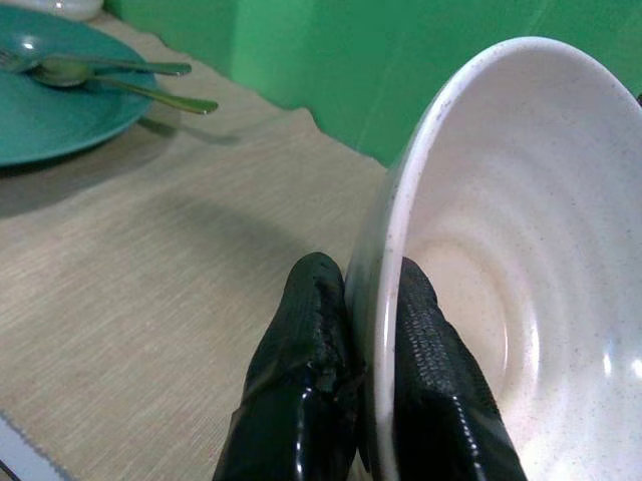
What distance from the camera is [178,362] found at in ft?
0.63

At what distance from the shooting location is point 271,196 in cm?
30.0

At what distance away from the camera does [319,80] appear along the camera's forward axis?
14.48 inches

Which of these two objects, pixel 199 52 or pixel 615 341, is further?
pixel 199 52

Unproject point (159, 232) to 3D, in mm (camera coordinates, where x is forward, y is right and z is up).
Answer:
(246, -99, 3)

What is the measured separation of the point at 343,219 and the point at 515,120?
184 mm

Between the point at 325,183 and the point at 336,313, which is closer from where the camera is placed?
the point at 336,313

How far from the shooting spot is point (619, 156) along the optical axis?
0.447 feet

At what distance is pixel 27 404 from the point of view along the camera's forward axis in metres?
0.16

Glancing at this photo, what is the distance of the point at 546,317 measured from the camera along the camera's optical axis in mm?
159

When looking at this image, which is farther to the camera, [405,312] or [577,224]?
[577,224]

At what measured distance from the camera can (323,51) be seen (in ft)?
1.15

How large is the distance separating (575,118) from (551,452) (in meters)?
0.12

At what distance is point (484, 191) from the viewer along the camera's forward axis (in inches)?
5.68

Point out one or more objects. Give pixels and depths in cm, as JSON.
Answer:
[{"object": "white bowl", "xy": [482, 272], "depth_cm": 15.3}, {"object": "tan cloth", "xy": [150, 250], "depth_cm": 23.5}]

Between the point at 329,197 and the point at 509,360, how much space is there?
19.4 centimetres

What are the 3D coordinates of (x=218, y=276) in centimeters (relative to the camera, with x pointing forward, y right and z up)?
(23.6, -6.1, -2.2)

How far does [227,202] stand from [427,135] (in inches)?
9.01
